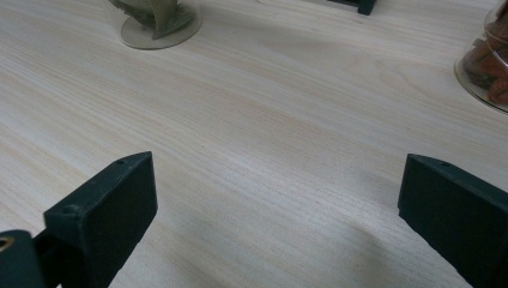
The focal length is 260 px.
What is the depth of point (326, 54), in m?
0.176
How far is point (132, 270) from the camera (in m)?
0.101
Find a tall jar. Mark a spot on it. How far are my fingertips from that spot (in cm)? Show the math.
Where the fingertips would meet: pixel (274, 159), depth ~ 11.2 cm
Tall jar: pixel (153, 23), depth ~ 17.9 cm
Forward = object depth - fingertip depth = 17.9 - 11.2 = 6.7 cm
Right of the fingertips ~ -7.8 cm
Down from the fingertips ~ -9.0 cm
Total distance = sqrt(forward**2 + right**2 + down**2) = sqrt(6.7**2 + (-7.8)**2 + (-9.0)**2) = 13.7 cm
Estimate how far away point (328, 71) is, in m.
0.166
